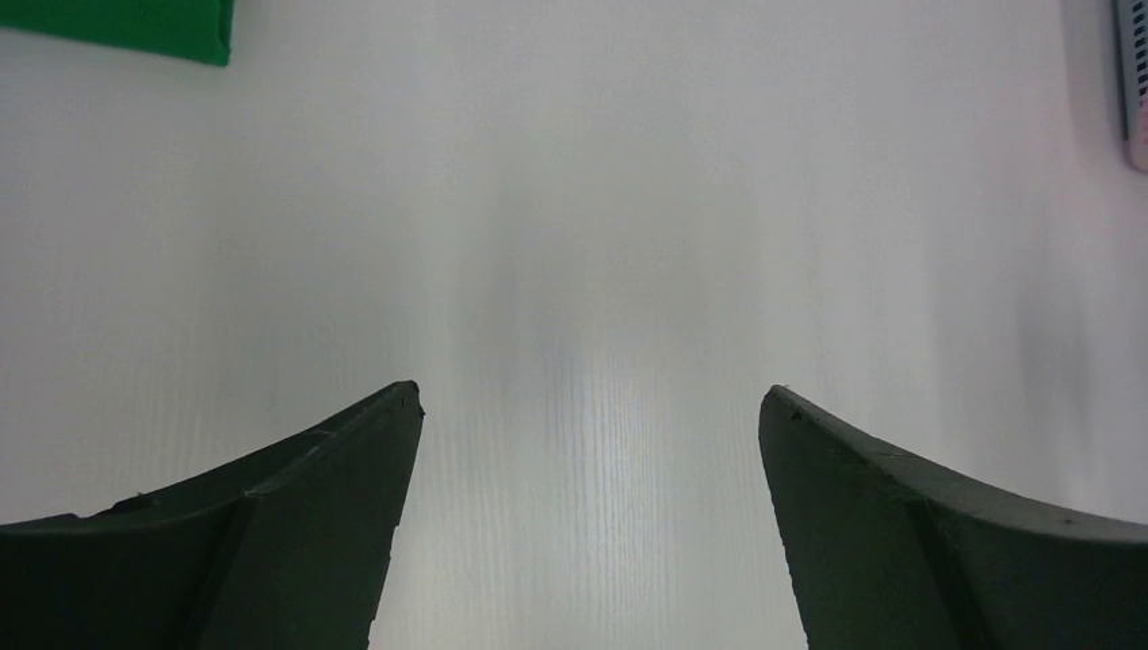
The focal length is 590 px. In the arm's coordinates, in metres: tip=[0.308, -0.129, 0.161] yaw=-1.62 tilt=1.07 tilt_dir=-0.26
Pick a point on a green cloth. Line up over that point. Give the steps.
Green cloth: pixel (178, 27)
Going straight down, the gripper lands at: (478, 409)
Gap right in the picture ≈ -0.137 m
Gap up in the picture ≈ 0.158 m
Picture right, in the arm's axes = (cos(yaw), sin(yaw)) = (cos(-1.62), sin(-1.62)) = (-0.049, -0.999)
Picture up, in the arm's axes = (-sin(yaw), cos(yaw)) = (0.999, -0.049)
Move = gap right · picture right + gap up · picture up = -0.137 · (-0.049, -0.999) + 0.158 · (0.999, -0.049) = (0.165, 0.129) m
Goal = tip + move = (0.308, -0.129) + (0.165, 0.129) = (0.473, 0.000) m
Distance to move = √(0.165² + 0.129²) = 0.209 m
Lined up to begin with (within 0.02 m)? 0.209 ≥ 0.02, so no
